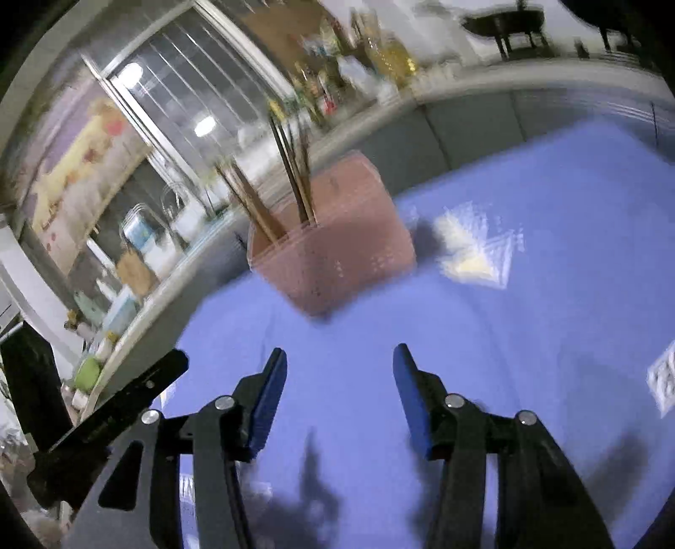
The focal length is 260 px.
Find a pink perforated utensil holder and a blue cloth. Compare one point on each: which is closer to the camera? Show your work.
Pink perforated utensil holder: at (359, 243), depth ≈ 26.5 cm
Blue cloth: at (327, 466), depth ≈ 17.8 cm
Comparison: 17.8 < 26.5
Closer to the camera: blue cloth
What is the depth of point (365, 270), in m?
0.28
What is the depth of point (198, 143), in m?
1.13
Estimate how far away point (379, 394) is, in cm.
20.1
